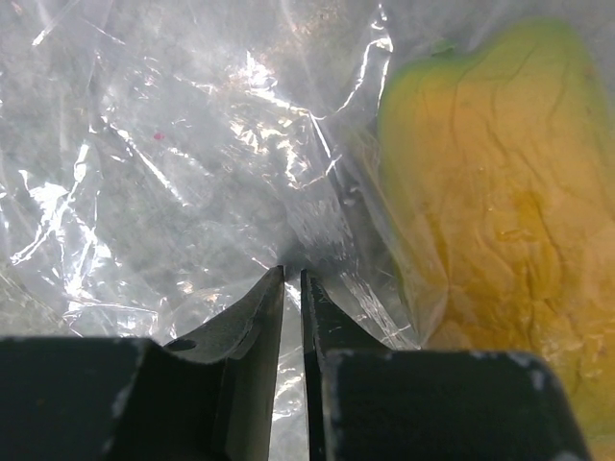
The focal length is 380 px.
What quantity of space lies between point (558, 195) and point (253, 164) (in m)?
0.093

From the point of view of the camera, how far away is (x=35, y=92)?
0.134 meters

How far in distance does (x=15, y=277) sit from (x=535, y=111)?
0.228 metres

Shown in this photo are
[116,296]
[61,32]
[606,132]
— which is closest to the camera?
[606,132]

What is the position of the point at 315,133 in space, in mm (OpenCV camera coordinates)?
(3, -33, 123)

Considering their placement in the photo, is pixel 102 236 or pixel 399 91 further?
pixel 102 236

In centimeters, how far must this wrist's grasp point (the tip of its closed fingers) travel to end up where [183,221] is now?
4.9

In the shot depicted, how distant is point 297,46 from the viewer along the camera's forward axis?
4.37 inches

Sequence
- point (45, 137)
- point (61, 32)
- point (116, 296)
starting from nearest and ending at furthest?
1. point (61, 32)
2. point (45, 137)
3. point (116, 296)

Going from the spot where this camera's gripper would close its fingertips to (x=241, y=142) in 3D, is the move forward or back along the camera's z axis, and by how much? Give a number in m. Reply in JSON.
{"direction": "back", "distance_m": 0.020}

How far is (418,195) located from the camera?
0.115 meters

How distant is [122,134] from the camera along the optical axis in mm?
136

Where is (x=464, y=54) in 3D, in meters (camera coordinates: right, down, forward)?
(0.044, -0.050, 0.103)

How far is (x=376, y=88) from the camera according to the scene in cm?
11.3

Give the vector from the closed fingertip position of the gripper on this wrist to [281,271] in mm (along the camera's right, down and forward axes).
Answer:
(-4, -3, 0)

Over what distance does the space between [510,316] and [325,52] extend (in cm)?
9.5

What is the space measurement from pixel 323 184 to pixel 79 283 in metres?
0.131

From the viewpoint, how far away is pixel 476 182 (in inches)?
4.17

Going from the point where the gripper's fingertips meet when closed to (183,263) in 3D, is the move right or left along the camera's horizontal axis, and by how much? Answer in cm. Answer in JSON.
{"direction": "left", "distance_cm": 4.7}

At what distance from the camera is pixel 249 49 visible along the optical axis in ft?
0.373

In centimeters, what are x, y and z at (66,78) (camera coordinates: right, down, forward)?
(-8.3, -5.4, 12.9)

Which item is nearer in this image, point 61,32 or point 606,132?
point 606,132

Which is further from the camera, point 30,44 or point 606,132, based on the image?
point 30,44

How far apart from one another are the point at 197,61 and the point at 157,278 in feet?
0.311

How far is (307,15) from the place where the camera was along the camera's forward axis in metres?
0.107

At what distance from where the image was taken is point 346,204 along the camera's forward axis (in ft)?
0.436

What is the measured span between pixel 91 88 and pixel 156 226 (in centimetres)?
5.5
